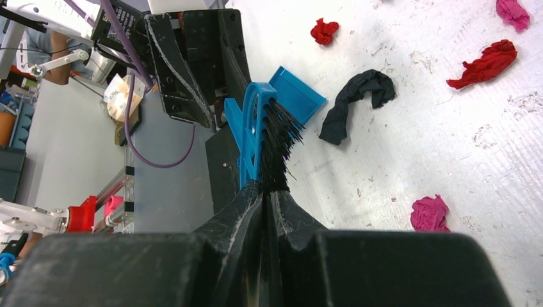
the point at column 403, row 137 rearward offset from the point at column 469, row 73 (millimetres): 47
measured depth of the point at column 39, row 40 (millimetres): 1068
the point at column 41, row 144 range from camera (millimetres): 2237
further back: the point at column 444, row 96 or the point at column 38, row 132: point at column 38, row 132
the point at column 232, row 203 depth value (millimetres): 106
